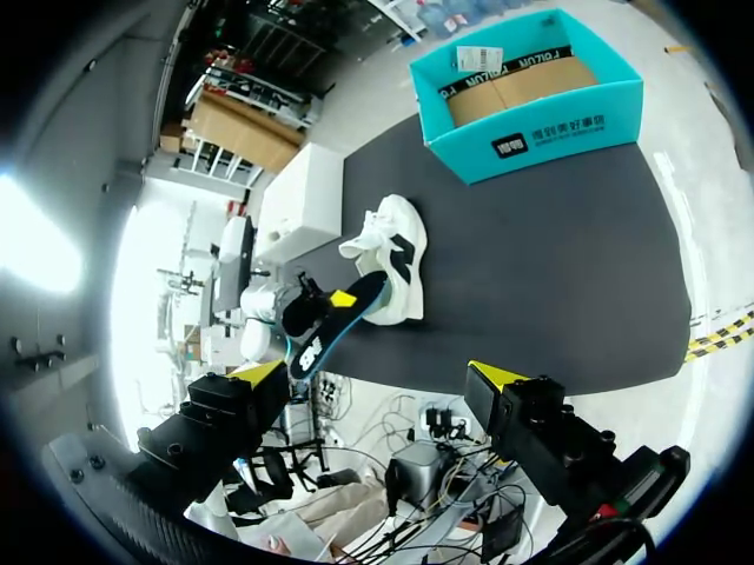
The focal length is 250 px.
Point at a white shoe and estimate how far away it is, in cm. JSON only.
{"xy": [391, 244], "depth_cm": 48.3}
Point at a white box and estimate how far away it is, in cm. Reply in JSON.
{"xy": [302, 203], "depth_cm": 65.2}
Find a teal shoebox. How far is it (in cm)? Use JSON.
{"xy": [493, 120], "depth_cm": 28.1}
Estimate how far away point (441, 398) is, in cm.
109.9
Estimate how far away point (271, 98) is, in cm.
269.3
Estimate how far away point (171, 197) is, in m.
3.619
